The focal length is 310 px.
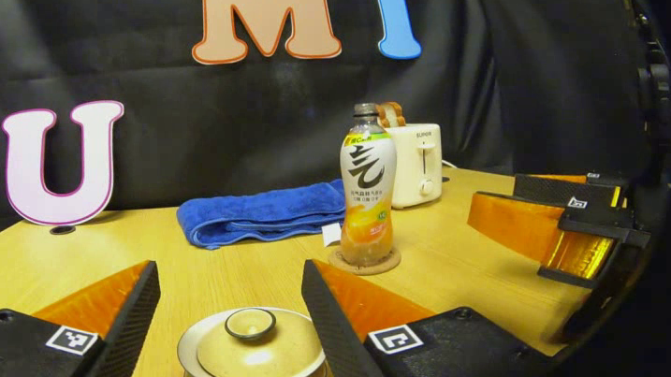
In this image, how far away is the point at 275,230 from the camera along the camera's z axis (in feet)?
1.442

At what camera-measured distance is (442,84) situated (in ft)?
2.333

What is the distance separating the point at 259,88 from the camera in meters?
0.566

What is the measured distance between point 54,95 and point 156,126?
0.249 metres

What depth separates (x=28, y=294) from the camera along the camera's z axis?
0.586 ft

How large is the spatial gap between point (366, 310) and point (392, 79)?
0.693 metres

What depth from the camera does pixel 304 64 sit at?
1.925 ft

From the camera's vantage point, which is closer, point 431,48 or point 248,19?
point 248,19

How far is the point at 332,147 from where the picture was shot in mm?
687

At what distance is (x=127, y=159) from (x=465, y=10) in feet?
3.194

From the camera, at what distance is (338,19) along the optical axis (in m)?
0.587

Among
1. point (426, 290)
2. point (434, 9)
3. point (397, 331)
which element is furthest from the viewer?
point (434, 9)

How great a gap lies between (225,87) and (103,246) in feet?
1.357

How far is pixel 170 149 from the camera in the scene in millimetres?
539

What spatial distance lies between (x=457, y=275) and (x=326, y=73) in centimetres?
52.4

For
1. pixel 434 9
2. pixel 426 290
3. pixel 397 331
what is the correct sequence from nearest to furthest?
pixel 397 331
pixel 426 290
pixel 434 9

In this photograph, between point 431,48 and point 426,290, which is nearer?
point 426,290

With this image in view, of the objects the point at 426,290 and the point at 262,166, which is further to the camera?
the point at 262,166

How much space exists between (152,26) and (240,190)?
0.449 meters

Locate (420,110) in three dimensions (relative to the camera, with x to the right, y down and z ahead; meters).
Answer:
(0.227, -0.206, 0.725)

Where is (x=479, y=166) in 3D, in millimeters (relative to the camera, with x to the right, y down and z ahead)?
(413, -45, 778)

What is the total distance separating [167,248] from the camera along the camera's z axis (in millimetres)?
379

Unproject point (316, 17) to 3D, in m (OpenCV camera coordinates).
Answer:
(-0.013, -0.415, 0.558)
